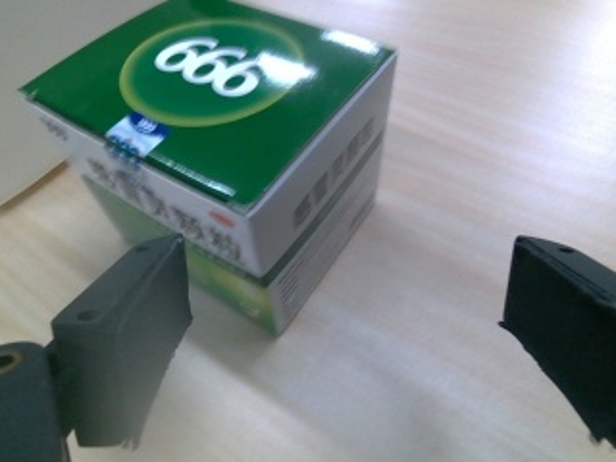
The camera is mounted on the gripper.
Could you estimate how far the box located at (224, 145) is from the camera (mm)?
105
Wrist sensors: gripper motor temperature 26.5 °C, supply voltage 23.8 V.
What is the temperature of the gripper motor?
The gripper motor temperature is 26.5 °C.
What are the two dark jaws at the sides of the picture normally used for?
Gripping and holding objects
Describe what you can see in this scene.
A green and white box with the number 666 on its top sits on a light wood-grain surface. Dark gripper fingers reach in from the left and right edges. The image is slightly blurry, and bright light reflects off the surface and the box.
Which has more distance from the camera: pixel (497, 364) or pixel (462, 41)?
pixel (462, 41)
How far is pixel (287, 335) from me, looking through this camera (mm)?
154
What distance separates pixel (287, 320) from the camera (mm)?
151
